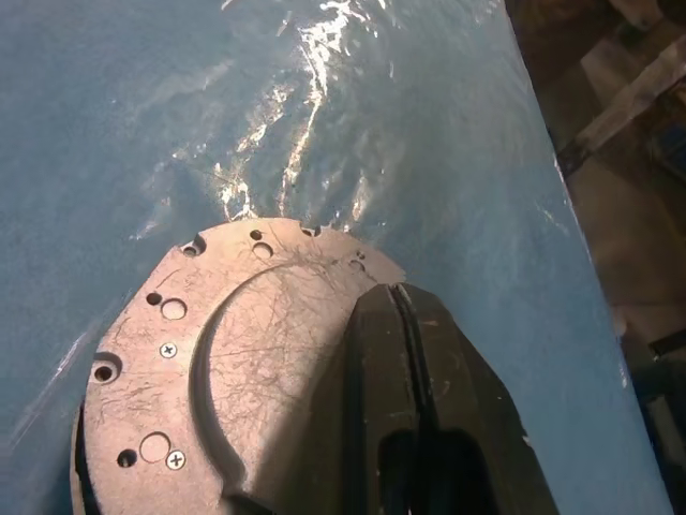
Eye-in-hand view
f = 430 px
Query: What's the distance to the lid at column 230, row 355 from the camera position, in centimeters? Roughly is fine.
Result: ~9 centimeters
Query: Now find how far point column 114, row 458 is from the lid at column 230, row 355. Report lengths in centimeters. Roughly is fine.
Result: ~3 centimeters
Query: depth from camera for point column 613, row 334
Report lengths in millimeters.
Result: ~238 millimeters
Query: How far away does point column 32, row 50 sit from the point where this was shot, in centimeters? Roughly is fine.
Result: ~15 centimeters
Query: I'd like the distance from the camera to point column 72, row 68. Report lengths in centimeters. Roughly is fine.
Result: ~15 centimeters
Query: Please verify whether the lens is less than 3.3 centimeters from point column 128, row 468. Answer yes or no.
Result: No
